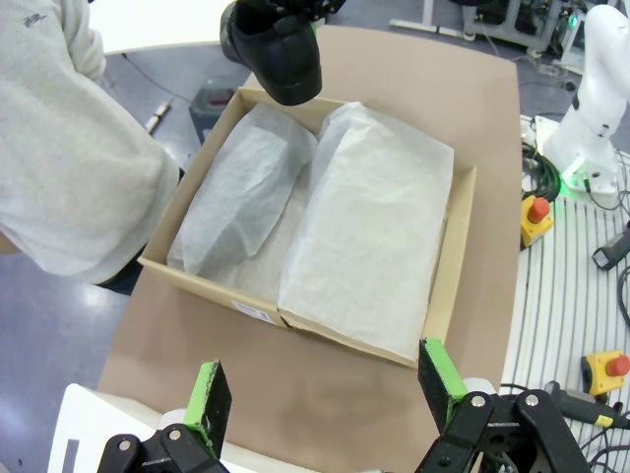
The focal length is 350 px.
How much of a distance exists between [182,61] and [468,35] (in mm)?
1961

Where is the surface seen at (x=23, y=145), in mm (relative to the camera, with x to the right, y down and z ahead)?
(-414, -151, 350)

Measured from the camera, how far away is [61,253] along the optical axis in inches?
20.29

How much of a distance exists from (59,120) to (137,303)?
31.7 centimetres

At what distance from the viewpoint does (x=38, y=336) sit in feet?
4.738

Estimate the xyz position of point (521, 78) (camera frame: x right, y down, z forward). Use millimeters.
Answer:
(1253, -1110, 1809)

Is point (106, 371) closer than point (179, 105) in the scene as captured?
Yes

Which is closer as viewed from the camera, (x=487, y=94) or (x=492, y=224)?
(x=492, y=224)

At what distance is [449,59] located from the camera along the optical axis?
693 mm

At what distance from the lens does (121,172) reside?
1.727 ft

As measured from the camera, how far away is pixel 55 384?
134.5cm

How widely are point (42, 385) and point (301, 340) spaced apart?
173.7cm

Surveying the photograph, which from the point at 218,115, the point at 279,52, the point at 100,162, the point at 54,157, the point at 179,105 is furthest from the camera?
the point at 179,105

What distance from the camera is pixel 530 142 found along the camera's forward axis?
0.700 meters

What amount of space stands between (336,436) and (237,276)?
275mm

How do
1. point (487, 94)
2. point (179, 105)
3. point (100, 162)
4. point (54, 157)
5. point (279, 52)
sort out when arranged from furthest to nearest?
point (179, 105)
point (487, 94)
point (100, 162)
point (54, 157)
point (279, 52)

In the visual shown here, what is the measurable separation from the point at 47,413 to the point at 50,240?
1.481 metres

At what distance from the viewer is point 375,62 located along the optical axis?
2.296ft

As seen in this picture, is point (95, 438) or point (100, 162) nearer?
point (95, 438)

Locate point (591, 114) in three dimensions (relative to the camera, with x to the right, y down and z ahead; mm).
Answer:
(500, -260, 491)

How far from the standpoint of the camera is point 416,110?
0.637 m

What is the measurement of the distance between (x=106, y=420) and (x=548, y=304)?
28.20 inches

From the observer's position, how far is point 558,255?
60.1 centimetres
